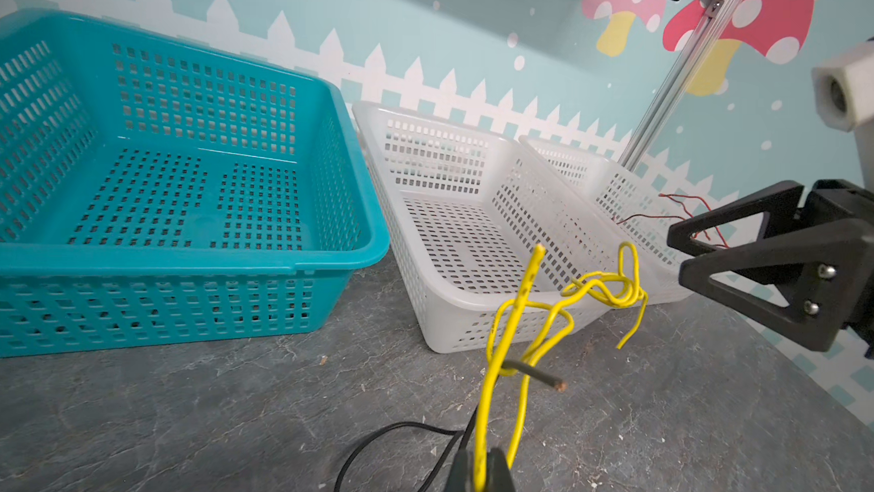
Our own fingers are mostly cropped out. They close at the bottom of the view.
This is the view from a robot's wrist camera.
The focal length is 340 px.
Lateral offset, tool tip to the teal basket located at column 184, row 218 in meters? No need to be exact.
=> 0.28 metres left
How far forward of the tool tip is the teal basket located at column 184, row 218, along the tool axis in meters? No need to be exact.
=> 0.26 metres
